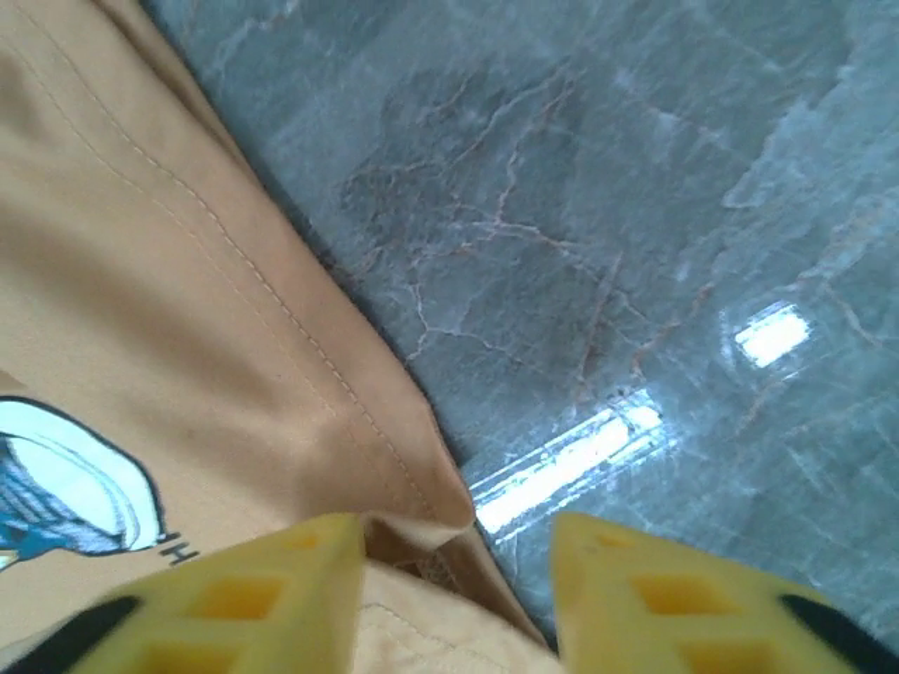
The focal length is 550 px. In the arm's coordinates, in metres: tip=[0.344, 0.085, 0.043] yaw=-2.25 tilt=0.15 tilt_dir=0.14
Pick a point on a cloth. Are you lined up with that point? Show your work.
Cloth: pixel (201, 399)
Going straight down, the gripper lands at: (471, 448)
Error right in the image ~ -0.057 m
Error up in the image ~ 0.013 m
Image right, in the arm's axes = (cos(yaw), sin(yaw)) = (cos(-2.25), sin(-2.25)) = (-0.628, -0.778)
Image up, in the arm's axes = (-sin(yaw), cos(yaw)) = (0.778, -0.628)
Move = error right * image right + error up * image up = -0.057 * (-0.628, -0.778) + 0.013 * (0.778, -0.628) = (0.046, 0.036) m
New position = tip + move = (0.344, 0.085) + (0.046, 0.036) = (0.390, 0.121) m
Length of the move = sqrt(0.046**2 + 0.036**2) = 0.058 m
Lined up (within 0.02 m)? 0.058 >= 0.02, so no
